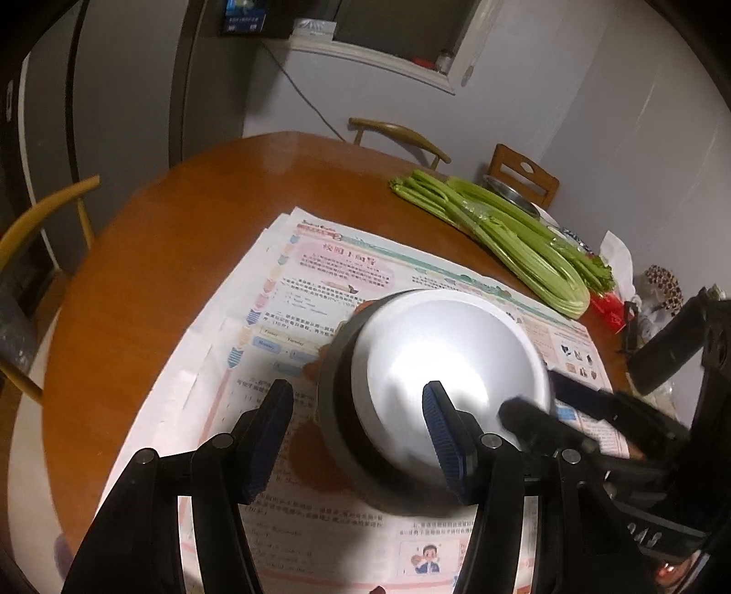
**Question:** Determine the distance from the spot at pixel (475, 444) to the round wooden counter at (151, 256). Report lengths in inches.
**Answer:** 11.8 in

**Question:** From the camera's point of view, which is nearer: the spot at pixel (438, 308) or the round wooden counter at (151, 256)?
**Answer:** the spot at pixel (438, 308)

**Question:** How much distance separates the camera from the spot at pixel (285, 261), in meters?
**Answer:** 0.270 m

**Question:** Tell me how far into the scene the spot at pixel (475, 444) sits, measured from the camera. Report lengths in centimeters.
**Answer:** 7.4 cm

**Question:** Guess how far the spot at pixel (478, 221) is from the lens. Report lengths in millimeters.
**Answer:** 408 mm

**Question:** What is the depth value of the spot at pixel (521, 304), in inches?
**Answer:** 14.2 in

